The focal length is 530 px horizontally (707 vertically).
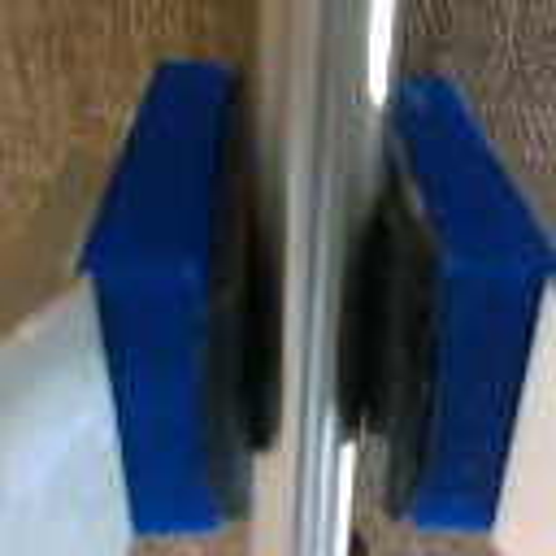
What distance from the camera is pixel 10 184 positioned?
0.24 meters

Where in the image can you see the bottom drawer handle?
(327, 284)
